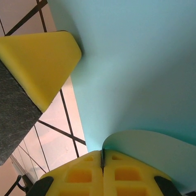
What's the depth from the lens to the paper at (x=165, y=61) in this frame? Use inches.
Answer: roughly 2 inches
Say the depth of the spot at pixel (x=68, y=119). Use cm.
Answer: roughly 13 centimeters
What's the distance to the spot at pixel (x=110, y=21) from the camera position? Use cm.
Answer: roughly 7 centimeters
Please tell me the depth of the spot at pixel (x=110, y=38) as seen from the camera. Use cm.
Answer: roughly 7 centimeters
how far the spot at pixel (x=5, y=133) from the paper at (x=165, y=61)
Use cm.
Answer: roughly 7 centimeters
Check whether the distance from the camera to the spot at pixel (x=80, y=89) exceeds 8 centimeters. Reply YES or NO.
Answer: YES
